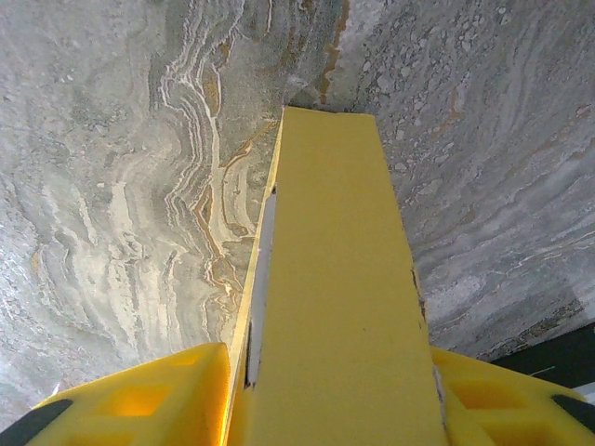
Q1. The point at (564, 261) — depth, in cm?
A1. Roughly 22.3 centimeters

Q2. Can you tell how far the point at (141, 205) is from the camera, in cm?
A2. Roughly 14.4 centimeters

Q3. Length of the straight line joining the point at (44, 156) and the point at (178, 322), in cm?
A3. Roughly 12.3 centimeters

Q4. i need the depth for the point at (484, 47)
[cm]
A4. Roughly 11.6 centimeters

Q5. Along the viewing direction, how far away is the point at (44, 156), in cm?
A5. Roughly 12.2 centimeters

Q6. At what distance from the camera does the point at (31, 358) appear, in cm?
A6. Roughly 22.0 centimeters

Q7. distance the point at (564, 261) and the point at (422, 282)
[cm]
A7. Roughly 9.2 centimeters

